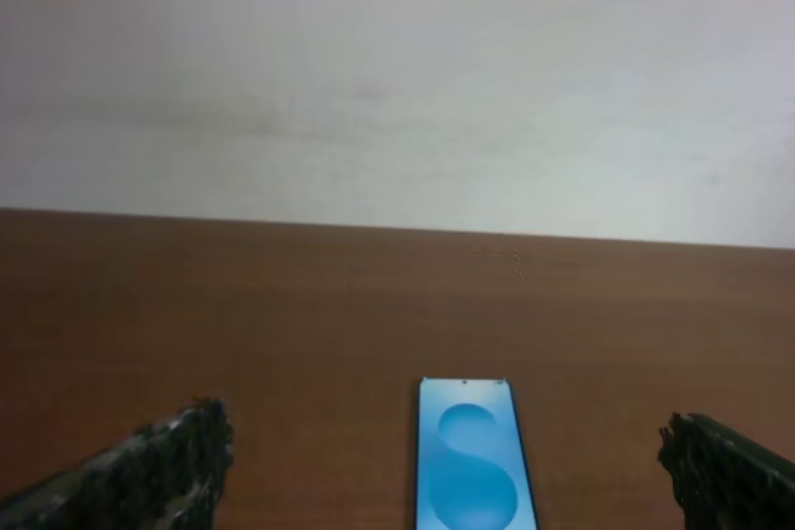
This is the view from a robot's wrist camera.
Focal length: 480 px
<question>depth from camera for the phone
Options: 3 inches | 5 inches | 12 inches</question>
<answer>12 inches</answer>
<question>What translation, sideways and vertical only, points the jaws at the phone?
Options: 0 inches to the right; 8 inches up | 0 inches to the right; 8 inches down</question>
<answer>0 inches to the right; 8 inches down</answer>
